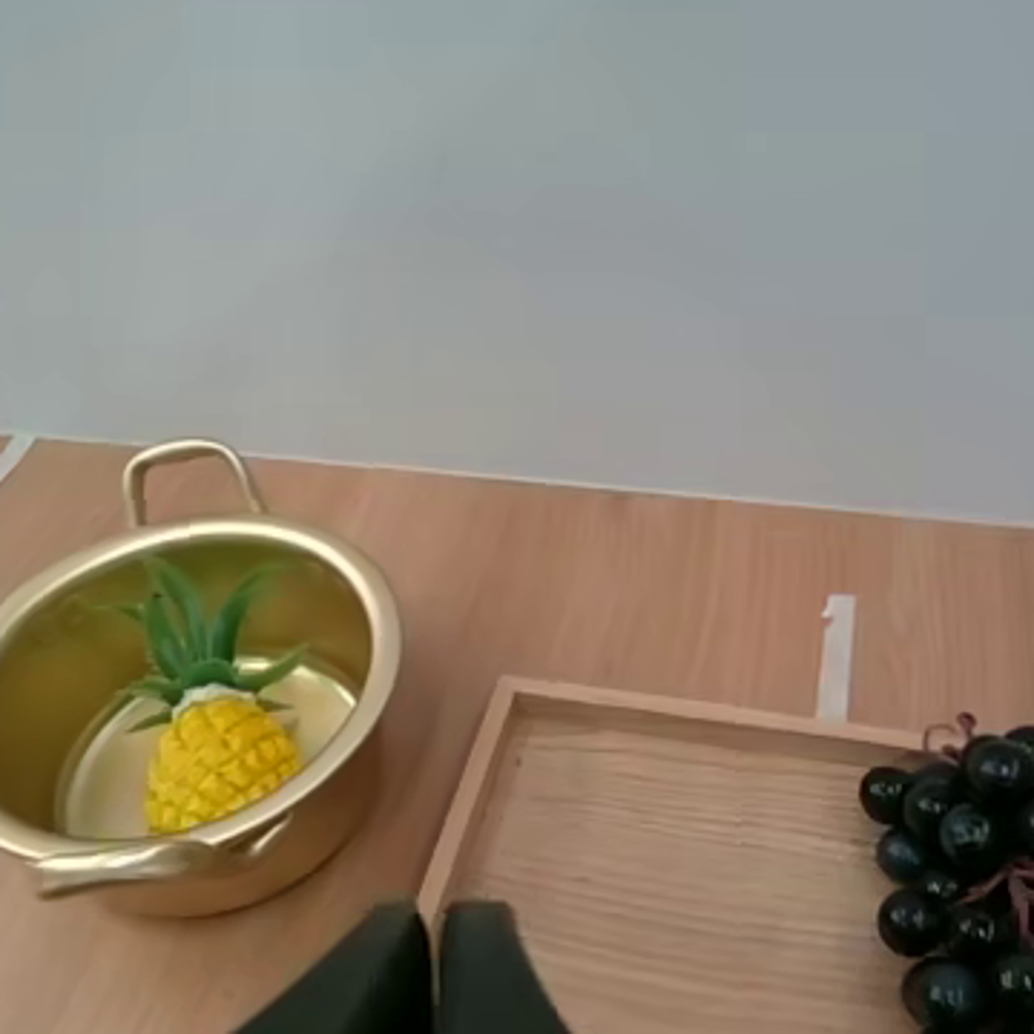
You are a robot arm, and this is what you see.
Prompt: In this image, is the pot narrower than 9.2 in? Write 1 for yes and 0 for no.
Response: 1

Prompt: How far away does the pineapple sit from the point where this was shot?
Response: 15.1 in.

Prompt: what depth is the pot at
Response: 16.8 in.

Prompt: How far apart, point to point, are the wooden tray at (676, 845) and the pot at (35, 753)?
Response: 9.8 in.

